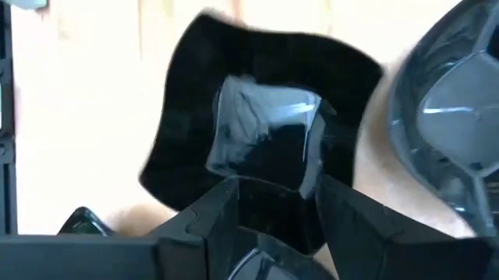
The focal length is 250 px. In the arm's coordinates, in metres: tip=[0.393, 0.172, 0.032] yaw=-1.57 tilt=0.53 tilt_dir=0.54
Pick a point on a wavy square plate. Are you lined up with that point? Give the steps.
Wavy square plate: pixel (261, 133)
Going straight down, the gripper lands at: (285, 180)
Error right in the picture ≈ -0.013 m
Error up in the picture ≈ 0.026 m
Picture right, in the arm's axes = (cos(yaw), sin(yaw)) = (cos(-1.57), sin(-1.57)) = (0.001, -1.000)
Picture up, in the arm's axes = (-sin(yaw), cos(yaw)) = (1.000, 0.001)
Move = error right × picture right + error up × picture up = -0.013 × (0.001, -1.000) + 0.026 × (1.000, 0.001) = (0.026, 0.013) m
Goal = tip + move = (0.393, 0.172) + (0.026, 0.013) = (0.419, 0.185) m
Length of the move = √(0.026² + 0.013²) = 0.029 m
Lined up (within 0.02 m)? 0.029 ≥ 0.02, so no
